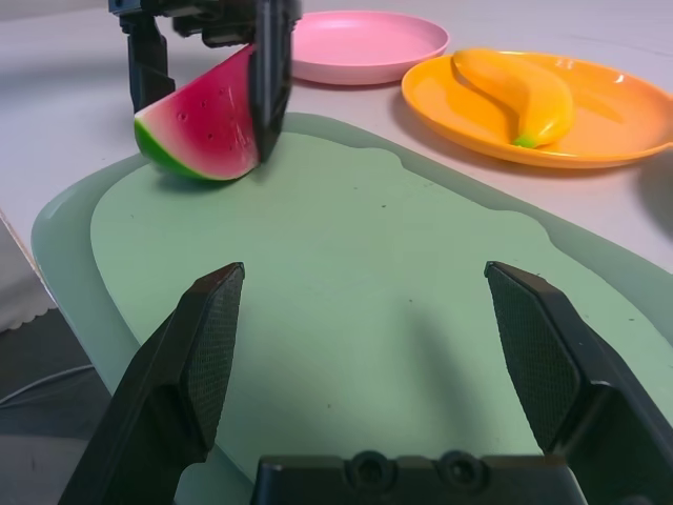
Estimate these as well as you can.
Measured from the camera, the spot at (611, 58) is 37.6 centimeters away.
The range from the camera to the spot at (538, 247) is 20.9 centimeters.
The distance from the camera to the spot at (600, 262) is 19.9 centimeters.
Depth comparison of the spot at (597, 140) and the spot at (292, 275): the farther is the spot at (597, 140).
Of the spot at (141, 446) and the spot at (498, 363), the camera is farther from the spot at (498, 363).
